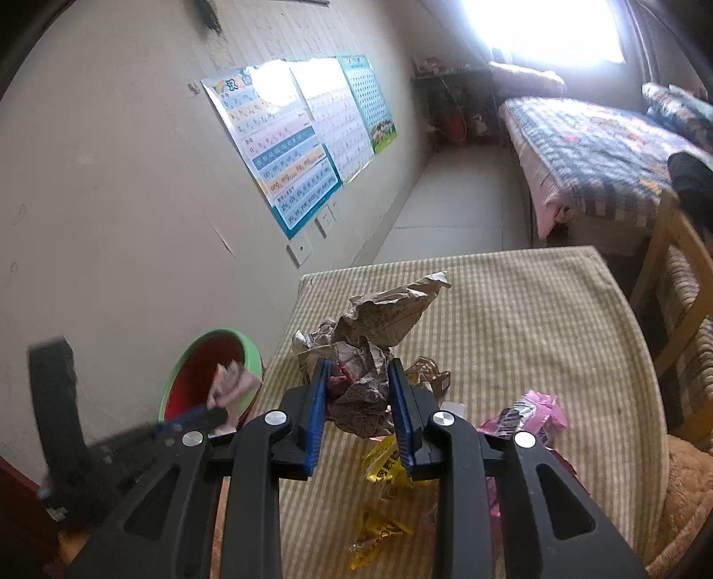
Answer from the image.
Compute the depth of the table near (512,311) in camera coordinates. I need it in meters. Approx. 0.326 m.
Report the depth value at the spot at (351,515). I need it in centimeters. Approx. 22.0 cm.
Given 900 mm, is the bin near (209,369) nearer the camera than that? Yes.
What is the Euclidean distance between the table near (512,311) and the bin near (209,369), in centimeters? Approx. 56.8 cm.
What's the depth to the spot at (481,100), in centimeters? Approx. 175.8 cm.
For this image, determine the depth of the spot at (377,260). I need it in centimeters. Approx. 128.5 cm.
